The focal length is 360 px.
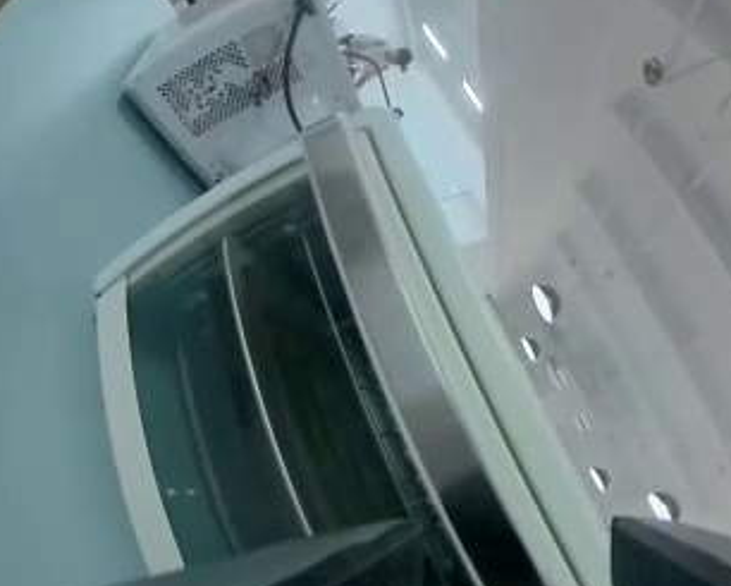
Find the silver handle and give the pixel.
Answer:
(407, 350)

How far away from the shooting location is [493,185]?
400.8 centimetres

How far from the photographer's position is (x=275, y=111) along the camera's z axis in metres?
0.437

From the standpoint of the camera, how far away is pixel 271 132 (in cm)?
45.4

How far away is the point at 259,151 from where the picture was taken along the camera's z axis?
466 millimetres
